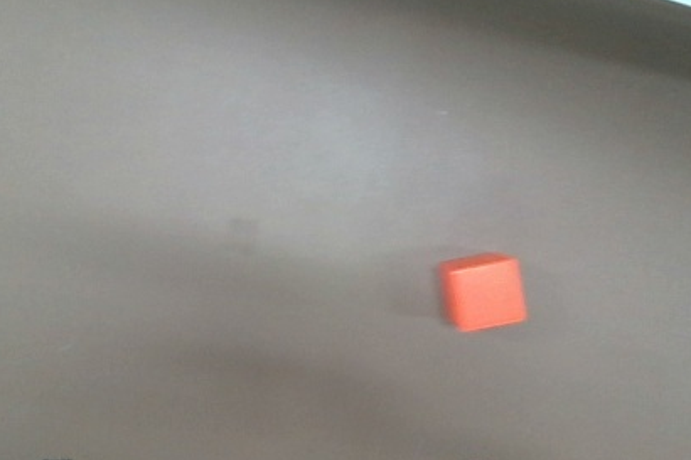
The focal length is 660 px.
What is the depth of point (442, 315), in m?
0.548
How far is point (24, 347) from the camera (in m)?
0.547
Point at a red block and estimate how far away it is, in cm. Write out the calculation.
Position in the image: (482, 283)
Opposite edges: (445, 298), (522, 284)
Size in pixels = √((522 - 445)² + (298 - 284)²) = 78 px
True size ≈ 5.9 cm
Depth = focal length × true size / size in pixels = 660 × 5.9 / 78 = 49.9 cm
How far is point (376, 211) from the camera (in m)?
0.543
